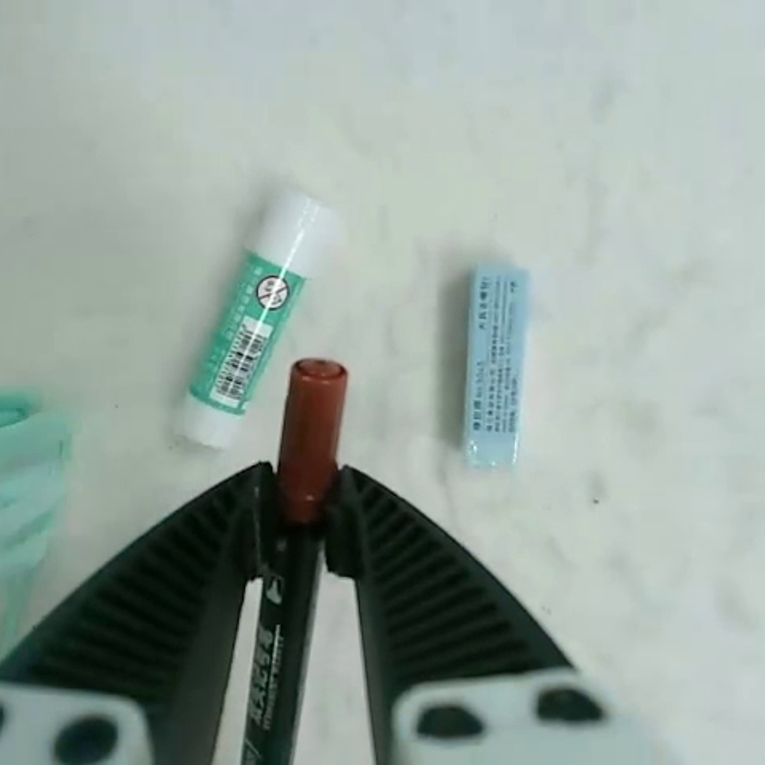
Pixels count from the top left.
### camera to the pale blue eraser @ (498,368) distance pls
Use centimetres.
It's about 20.9 cm away.

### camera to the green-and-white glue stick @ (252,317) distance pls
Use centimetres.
It's about 20.9 cm away.

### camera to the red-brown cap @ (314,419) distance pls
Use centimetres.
It's about 12.9 cm away.

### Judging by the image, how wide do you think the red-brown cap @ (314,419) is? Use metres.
The red-brown cap @ (314,419): about 0.011 m.

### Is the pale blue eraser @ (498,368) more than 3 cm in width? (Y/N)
N.

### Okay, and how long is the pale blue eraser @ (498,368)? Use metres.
Probably 0.060 m.

